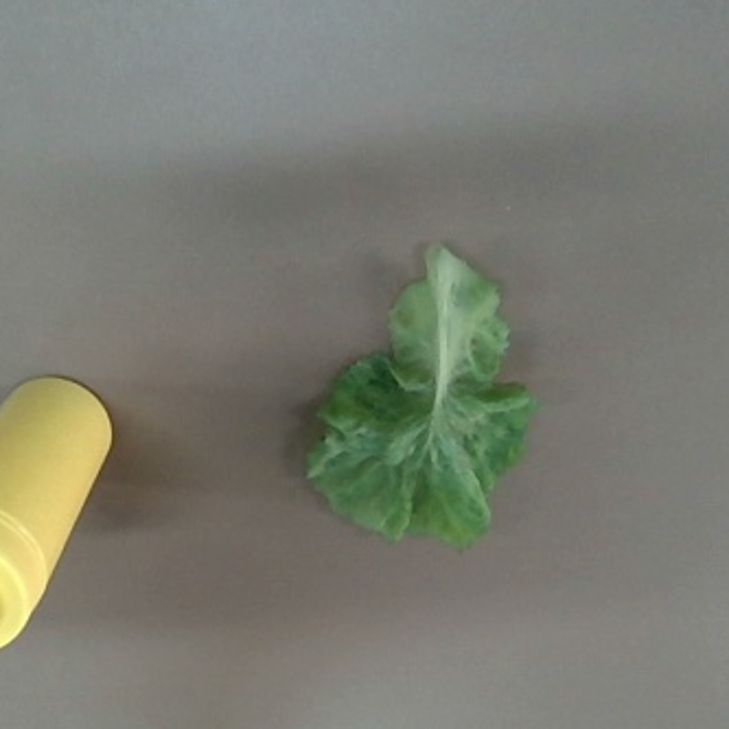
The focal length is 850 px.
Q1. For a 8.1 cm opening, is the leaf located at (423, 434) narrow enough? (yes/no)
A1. no

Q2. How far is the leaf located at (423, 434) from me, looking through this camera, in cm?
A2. 45.5 cm

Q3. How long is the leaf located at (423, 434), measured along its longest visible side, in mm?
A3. 149 mm

